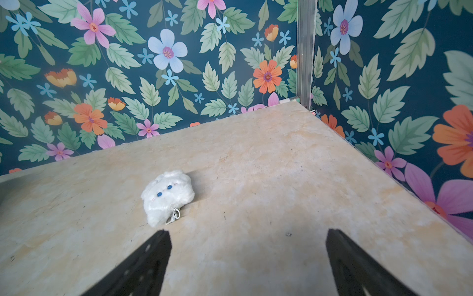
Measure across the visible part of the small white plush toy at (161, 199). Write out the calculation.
Real size ≈ 7.2 cm
Opposite edges: (143, 205), (193, 190)
Size in pixels = √((193 − 143)² + (205 − 190)²) = 52 px
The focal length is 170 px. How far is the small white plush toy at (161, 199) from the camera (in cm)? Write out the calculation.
Distance from the camera = focal length × real size ÷ size in pixels = 170 × 7.2 ÷ 52 = 23.5 cm
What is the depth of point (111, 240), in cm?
23.5
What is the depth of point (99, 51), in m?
0.386
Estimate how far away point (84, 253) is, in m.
0.227
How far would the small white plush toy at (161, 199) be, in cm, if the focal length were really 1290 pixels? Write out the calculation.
Distance from the camera = focal length × real size ÷ size in pixels = 1290 × 7.2 ÷ 52 = 178.6 cm
